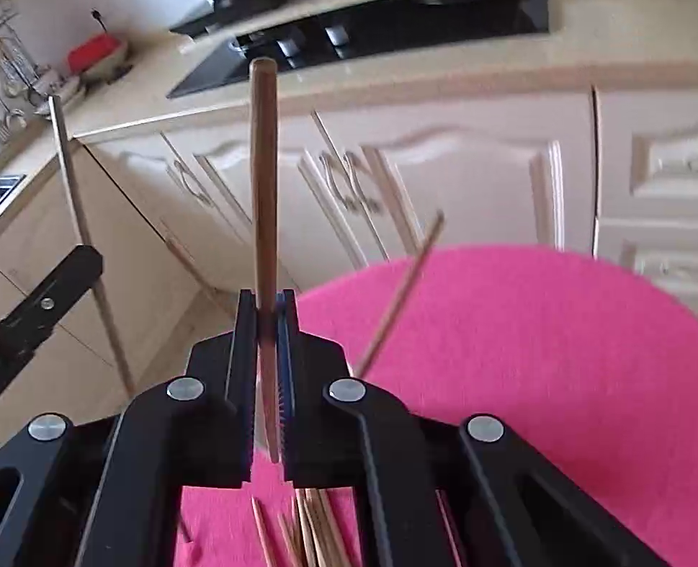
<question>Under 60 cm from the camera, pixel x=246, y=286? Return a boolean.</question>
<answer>False</answer>
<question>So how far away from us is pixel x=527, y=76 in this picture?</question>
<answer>43.7 cm</answer>
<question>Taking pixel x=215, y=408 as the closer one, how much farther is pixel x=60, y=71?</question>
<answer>118.6 cm</answer>
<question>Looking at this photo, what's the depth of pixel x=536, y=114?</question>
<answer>48.0 cm</answer>
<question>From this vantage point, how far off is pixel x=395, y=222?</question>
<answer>78.9 cm</answer>
